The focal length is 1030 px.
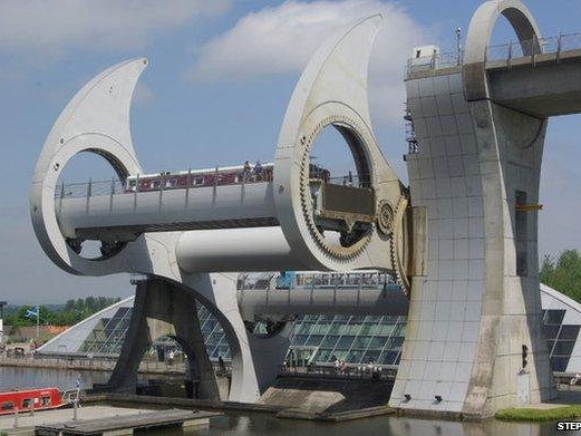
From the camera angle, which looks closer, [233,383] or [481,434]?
[481,434]

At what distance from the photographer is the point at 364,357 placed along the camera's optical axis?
72.3 metres

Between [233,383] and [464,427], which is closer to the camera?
[464,427]

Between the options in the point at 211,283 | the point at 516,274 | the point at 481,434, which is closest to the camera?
the point at 481,434

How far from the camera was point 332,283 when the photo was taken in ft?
197

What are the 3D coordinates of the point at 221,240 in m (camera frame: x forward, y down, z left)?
(55.94, 1.21, 3.77)

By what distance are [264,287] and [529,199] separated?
59.4 feet

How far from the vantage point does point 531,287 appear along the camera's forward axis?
50717 mm

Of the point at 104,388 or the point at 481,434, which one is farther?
the point at 104,388

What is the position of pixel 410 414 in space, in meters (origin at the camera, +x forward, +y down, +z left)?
(47.55, 9.10, -5.59)

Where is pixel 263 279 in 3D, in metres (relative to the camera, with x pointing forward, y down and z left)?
(62.92, 3.76, 1.64)

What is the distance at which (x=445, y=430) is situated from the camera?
42.9m

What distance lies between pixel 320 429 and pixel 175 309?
18535 millimetres

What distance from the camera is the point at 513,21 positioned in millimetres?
51816

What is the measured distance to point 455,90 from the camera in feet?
157

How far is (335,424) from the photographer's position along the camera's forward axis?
147ft

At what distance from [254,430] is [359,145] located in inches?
572

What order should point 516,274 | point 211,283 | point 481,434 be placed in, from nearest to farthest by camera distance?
1. point 481,434
2. point 516,274
3. point 211,283

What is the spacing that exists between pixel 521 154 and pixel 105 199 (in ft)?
67.5

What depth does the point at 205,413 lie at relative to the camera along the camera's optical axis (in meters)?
46.5

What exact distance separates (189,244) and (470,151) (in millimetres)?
17035

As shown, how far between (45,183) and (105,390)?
508 inches

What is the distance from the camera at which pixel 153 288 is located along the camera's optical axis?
58472mm
